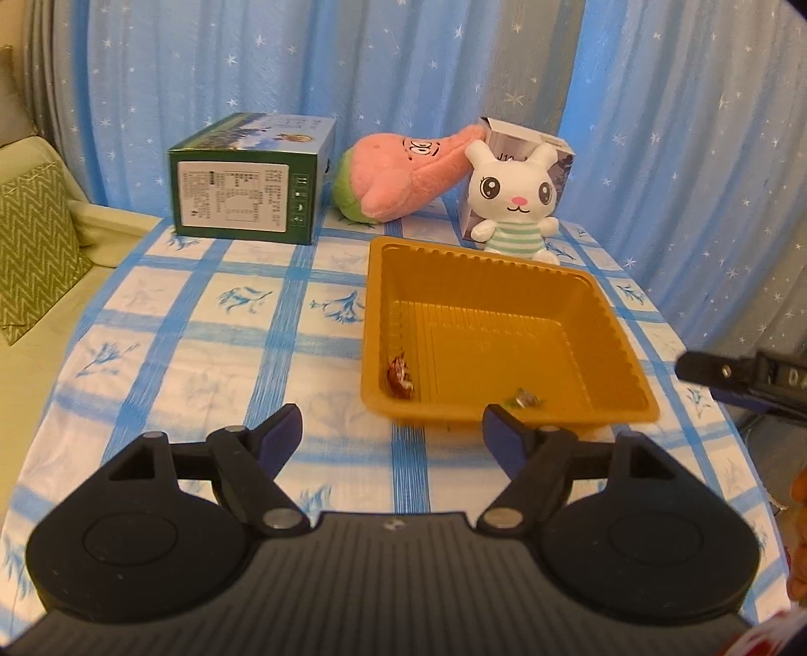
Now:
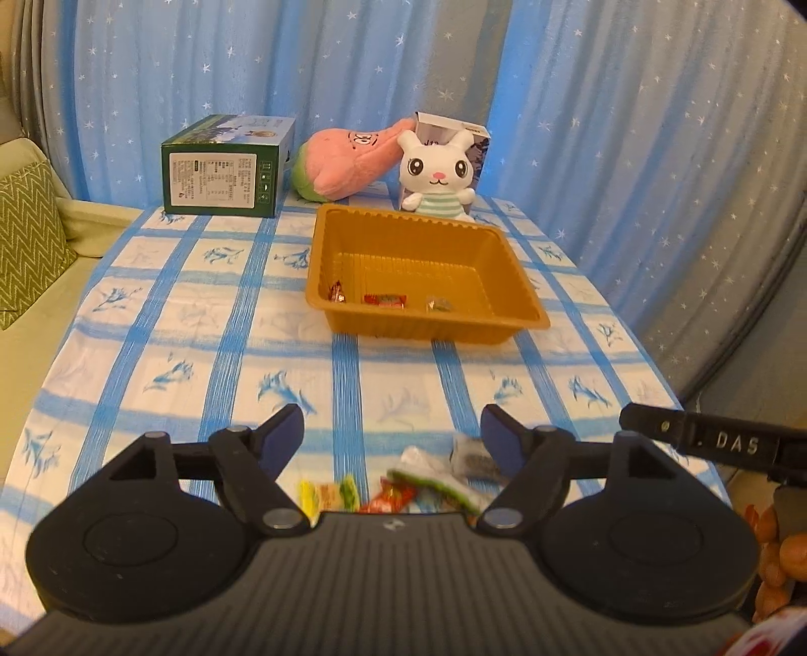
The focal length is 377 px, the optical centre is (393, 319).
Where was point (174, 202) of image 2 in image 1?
[186, 222]
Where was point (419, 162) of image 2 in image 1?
[494, 182]
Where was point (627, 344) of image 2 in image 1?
[715, 412]
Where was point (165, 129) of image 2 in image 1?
[187, 128]
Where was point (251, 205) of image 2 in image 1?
[282, 228]
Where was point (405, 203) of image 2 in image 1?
[475, 232]
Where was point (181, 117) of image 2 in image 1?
[205, 116]
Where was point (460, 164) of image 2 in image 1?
[544, 188]
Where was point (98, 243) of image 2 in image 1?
[114, 253]
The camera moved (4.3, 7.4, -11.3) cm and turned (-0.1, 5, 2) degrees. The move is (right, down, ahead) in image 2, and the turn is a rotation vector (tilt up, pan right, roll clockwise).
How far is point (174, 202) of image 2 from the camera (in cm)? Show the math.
In image 1: (186, 222)
Lens distortion: too large to triangulate
Estimated depth ~ 53.6 cm
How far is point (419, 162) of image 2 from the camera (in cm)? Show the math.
In image 1: (494, 182)
Lens distortion: too large to triangulate
Estimated depth ~ 57.3 cm
